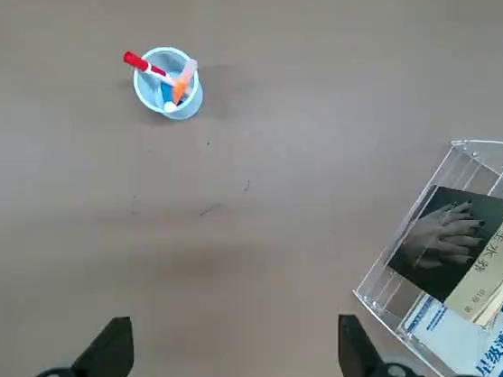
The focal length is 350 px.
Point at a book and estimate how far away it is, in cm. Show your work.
Location: (470, 243)
Edge pixels: (433, 296), (500, 199)
Size in the image = √((500 − 433)² + (296 − 199)²) = 118 px
Actual size ≈ 16.0 cm
Depth = focal length × actual size ÷ size in the image = 350 × 16.0 ÷ 118 = 47.5 cm
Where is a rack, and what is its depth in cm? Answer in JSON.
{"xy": [489, 170], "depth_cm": 59.9}
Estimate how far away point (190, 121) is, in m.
0.59
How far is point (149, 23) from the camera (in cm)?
57.4
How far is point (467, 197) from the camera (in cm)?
52.0
